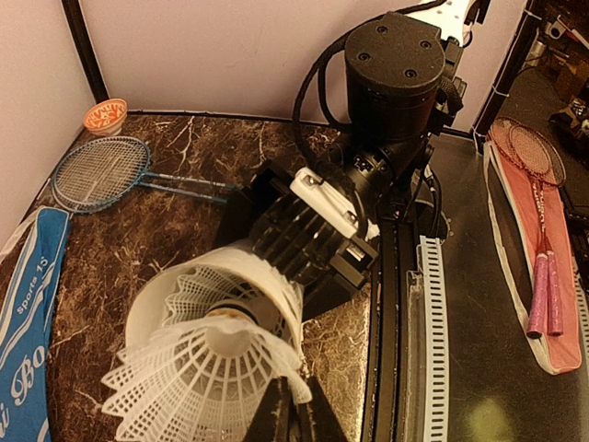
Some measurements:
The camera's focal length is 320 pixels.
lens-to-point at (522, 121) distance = 222.1cm
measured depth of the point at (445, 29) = 22.2cm
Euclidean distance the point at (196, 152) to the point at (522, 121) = 293.0cm
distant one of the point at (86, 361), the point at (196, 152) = The point at (196, 152)
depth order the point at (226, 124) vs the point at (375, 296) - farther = The point at (226, 124)
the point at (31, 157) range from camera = 54.6cm
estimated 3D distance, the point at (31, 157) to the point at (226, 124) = 47.2cm
